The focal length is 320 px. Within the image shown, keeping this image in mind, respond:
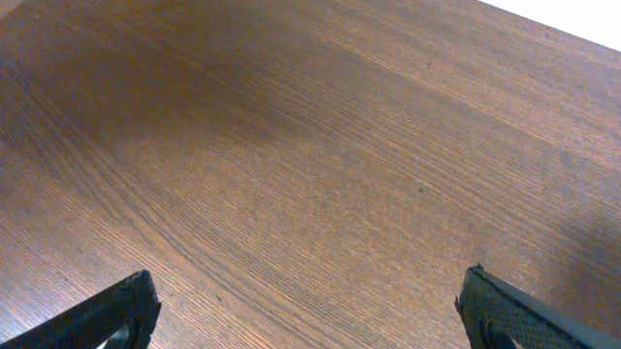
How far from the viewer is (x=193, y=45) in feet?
1.202

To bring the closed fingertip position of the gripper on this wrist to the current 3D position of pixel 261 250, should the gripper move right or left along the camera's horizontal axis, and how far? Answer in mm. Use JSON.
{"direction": "left", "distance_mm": 42}

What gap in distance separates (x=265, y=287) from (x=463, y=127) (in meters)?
0.240

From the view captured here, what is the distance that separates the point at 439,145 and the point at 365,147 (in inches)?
2.81

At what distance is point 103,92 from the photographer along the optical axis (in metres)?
0.343

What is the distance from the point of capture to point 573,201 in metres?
0.278

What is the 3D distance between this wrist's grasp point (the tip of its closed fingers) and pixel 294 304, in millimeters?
172

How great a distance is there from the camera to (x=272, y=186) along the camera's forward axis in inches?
11.53

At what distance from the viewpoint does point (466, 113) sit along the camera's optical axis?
1.041ft

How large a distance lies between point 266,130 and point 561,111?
11.74 inches

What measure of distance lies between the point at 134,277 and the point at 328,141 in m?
0.241

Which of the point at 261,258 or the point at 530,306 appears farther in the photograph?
the point at 261,258

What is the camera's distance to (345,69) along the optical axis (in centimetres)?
34.5

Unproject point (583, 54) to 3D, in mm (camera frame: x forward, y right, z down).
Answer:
(342, 299, -132)

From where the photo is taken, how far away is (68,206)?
0.952 ft

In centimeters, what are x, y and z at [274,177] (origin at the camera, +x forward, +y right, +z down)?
(29.6, -3.5, 0.3)

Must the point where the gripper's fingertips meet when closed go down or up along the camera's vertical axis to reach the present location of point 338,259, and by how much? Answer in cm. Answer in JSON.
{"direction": "down", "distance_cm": 3.7}

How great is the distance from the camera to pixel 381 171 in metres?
0.296

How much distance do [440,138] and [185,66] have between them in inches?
11.23

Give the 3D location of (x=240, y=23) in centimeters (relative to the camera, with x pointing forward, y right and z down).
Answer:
(37.7, -8.6, -18.3)

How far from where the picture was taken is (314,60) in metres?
0.351

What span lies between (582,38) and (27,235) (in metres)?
0.602

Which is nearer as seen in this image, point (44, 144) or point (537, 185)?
point (537, 185)

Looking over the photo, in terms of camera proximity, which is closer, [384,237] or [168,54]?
[384,237]

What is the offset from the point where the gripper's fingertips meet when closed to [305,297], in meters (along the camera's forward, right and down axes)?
(0.159, -0.004, 0.065)

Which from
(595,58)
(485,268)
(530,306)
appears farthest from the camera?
(595,58)

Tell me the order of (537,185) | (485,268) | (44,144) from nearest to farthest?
(485,268)
(537,185)
(44,144)
